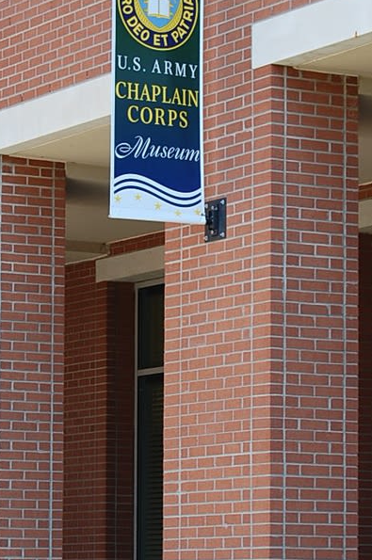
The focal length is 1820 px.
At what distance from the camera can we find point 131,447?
1727 centimetres

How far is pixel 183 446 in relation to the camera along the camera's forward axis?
1097cm

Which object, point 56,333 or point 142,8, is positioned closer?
point 142,8

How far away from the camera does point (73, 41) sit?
12.4 meters

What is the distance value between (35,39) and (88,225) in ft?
12.0

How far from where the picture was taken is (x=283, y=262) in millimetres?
10397

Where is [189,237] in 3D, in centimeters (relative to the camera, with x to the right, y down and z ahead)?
(2, -26, 1107)

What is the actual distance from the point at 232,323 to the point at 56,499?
121 inches

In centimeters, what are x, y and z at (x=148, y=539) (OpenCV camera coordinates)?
(-36, 245, 1706)

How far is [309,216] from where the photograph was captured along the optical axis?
10564 millimetres

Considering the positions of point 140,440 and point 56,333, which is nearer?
point 56,333

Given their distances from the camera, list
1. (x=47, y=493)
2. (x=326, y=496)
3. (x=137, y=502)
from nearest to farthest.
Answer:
(x=326, y=496)
(x=47, y=493)
(x=137, y=502)

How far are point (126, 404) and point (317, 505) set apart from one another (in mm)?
7084

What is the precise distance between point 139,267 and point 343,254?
6397 millimetres

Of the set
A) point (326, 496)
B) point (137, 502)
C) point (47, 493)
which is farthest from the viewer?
point (137, 502)

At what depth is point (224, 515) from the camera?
414 inches

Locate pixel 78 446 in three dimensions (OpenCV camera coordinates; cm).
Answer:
(-104, 161, 1751)

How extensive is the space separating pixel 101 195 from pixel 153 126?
4520mm

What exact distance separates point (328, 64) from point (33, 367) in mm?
3766

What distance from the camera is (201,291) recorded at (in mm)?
10917

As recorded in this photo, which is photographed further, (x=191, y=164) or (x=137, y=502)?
(x=137, y=502)

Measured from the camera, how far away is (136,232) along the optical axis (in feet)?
55.0

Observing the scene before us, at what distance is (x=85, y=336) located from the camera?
17590 mm
